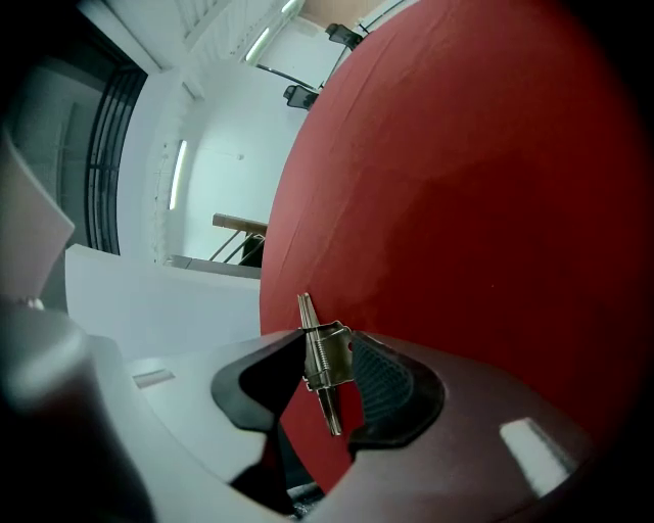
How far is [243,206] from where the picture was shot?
2.79 metres

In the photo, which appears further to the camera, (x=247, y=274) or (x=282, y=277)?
(x=247, y=274)

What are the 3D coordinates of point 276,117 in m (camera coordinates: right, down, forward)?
(-0.973, -2.663, 2.258)

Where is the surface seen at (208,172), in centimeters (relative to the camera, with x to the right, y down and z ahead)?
(-221.2, -160.5, 224.5)

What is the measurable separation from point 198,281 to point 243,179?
2.68 meters

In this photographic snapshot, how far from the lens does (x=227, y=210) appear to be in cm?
268.9

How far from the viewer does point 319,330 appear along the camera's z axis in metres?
0.12

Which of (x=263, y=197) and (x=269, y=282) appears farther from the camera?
(x=263, y=197)

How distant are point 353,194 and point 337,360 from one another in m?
0.15

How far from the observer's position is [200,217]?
8.219 ft

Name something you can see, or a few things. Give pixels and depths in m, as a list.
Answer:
- clip (322, 361): 0.113 m

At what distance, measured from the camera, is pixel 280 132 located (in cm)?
242.2

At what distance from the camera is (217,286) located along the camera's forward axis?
0.71m

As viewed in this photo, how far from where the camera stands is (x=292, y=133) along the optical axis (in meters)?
2.51

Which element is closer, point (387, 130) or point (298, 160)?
point (387, 130)

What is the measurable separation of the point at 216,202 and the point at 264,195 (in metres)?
0.97

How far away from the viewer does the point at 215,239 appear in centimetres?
279.6

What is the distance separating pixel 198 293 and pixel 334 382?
0.87m
